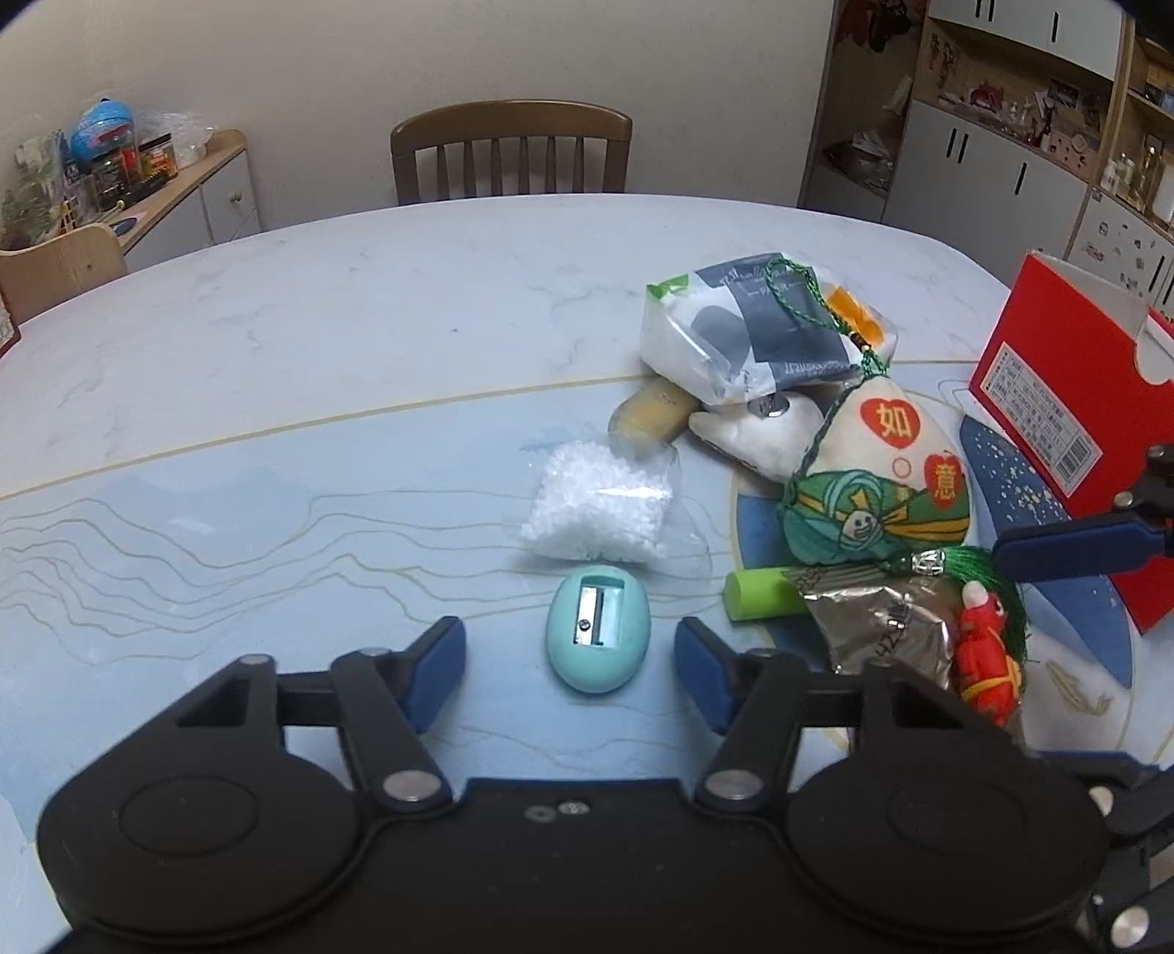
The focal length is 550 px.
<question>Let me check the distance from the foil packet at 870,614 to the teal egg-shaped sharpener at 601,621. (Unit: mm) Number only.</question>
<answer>82</answer>
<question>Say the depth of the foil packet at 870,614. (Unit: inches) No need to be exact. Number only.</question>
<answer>6</answer>
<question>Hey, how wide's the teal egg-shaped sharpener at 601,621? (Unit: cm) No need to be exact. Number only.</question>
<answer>3</answer>
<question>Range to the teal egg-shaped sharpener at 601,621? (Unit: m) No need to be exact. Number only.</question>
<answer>0.16</answer>
